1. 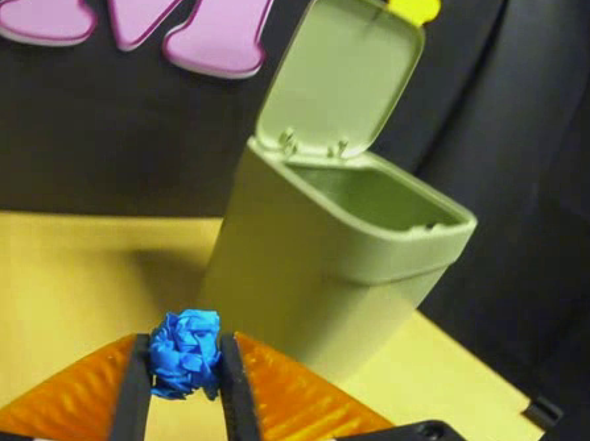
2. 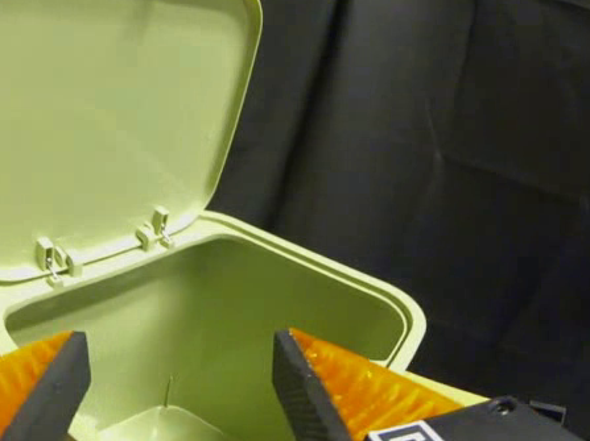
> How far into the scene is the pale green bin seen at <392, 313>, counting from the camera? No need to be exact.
0.26 metres
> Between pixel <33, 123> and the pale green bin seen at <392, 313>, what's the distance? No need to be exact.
0.24 metres
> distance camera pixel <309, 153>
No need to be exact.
0.85 metres
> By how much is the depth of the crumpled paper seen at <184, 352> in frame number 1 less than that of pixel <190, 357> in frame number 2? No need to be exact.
0.27 metres
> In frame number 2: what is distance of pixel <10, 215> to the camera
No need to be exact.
0.18 metres
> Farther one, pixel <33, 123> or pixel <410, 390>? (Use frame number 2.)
pixel <33, 123>
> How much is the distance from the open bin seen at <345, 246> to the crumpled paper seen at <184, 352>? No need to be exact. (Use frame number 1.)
0.18 metres
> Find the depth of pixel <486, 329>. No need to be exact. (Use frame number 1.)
1.01 metres
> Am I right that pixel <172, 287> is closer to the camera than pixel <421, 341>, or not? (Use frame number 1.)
yes
